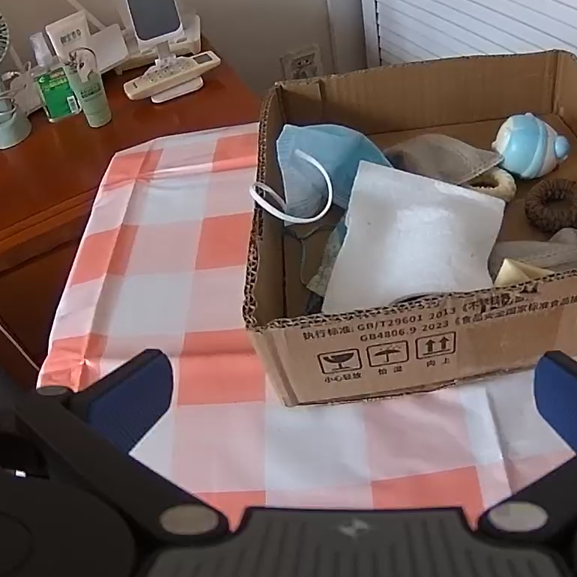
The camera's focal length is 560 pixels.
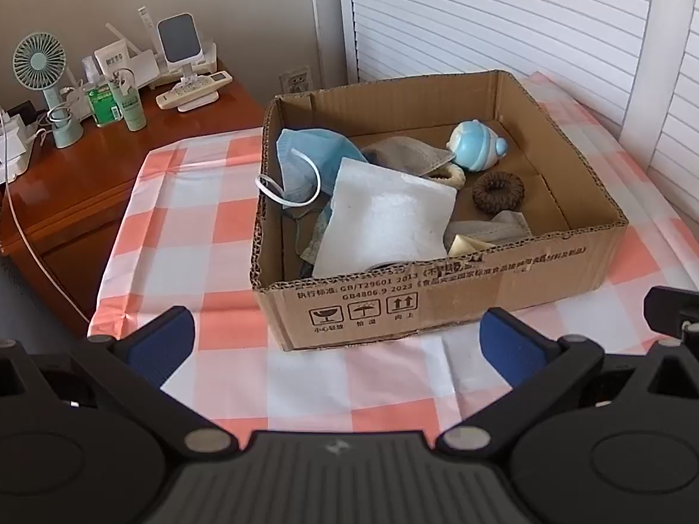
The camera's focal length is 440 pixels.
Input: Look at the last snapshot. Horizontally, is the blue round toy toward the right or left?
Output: right
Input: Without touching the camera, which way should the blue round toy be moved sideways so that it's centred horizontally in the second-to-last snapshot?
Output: left
